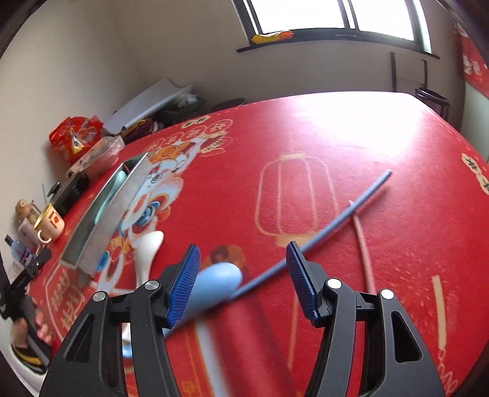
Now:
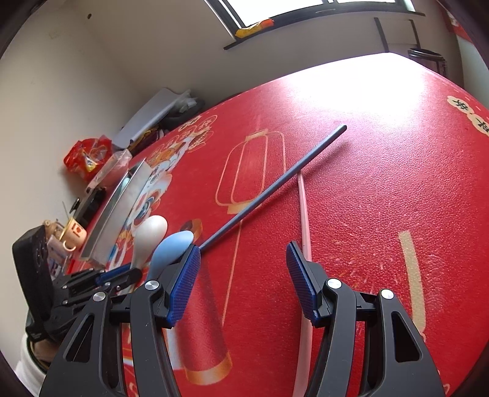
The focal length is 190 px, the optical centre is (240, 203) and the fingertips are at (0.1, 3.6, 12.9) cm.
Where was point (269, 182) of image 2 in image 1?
[322, 217]
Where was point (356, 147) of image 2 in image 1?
[397, 193]
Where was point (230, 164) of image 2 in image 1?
[267, 184]
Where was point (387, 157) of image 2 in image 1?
[422, 208]
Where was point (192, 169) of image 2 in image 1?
[212, 178]
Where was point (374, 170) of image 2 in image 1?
[414, 219]
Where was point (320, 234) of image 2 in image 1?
[379, 277]
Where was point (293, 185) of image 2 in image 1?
[347, 224]
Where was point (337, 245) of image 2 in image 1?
[392, 287]
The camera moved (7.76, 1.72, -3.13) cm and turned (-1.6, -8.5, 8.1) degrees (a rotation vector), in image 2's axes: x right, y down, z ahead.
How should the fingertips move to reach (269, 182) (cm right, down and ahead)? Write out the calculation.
Match in image 1: (322, 217)
Lens distortion: small
With the camera's turn undone = (322, 217) rotated by (1.6, 8.5, -8.1) degrees = (359, 198)
Disparity in x = 359 - 269 = 90 px
Pixels from centre = 359 - 240 = 119 px
Depth = (focal length × move right - pixels from centre × move ahead) / disparity = (190 × 7.76 - 119 × (-3.13)) / 90 = (1474.4 - (-372.47)) / 90 = 1846.87 / 90 = 20.5 cm
Right of the camera = (x - centre x) × depth / focal length = (269 - 240) × 20.5 / 190 = 3.1 cm
Down from the camera = (y - centre y) × depth / focal length = (182 - 203) × 20.5 / 190 = -2.3 cm
Offset = (right, down, depth) - fingertips = (3.1, -2.3, 20.5) - (0.1, 3.6, 12.9) = (3.0, -5.9, 7.6) cm
Between the fingers? no
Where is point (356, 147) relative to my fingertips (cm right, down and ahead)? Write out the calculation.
Match in image 1: (397, 193)
Lens distortion: too large to triangulate
Estimated depth ≈ 16.2 cm
Right of the camera ≈ 11.8 cm
Down from the camera ≈ -5.7 cm
Offset = (right, down, depth) - fingertips = (11.8, -5.7, 16.2) - (0.1, 3.6, 12.9) = (11.7, -9.3, 3.3) cm
Between the fingers? no
